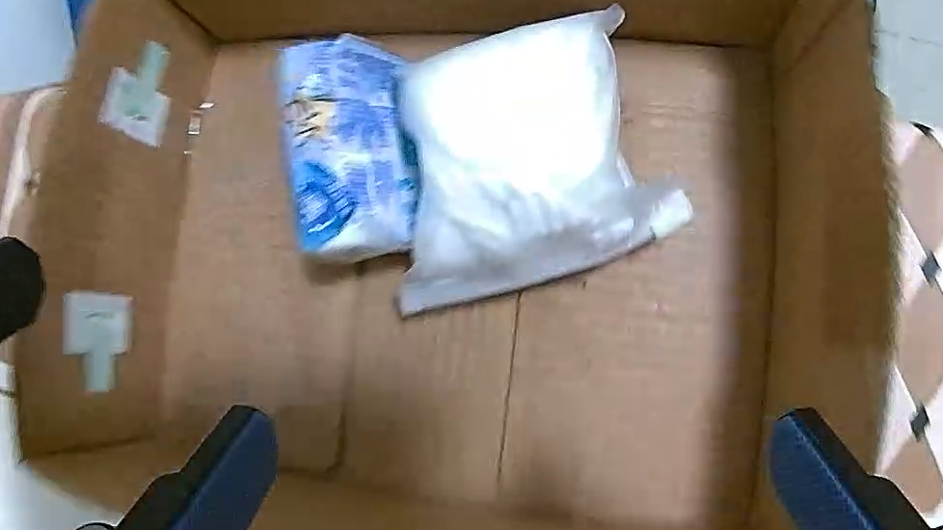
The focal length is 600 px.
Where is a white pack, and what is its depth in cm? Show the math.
Position in the image: (527, 194)
Endpoints: (480, 40), (551, 278)
Apparent span = √((551 - 480)² + (278 - 40)²) = 248 px
True span ≈ 10.1 cm
Distance from the camera = focal length · true span / apparent span = 600 · 10.1 / 248 = 24.4 cm
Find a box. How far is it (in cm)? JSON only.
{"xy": [544, 455], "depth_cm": 25.7}
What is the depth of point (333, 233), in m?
0.226
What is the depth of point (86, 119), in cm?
21.7
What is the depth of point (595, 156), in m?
0.223
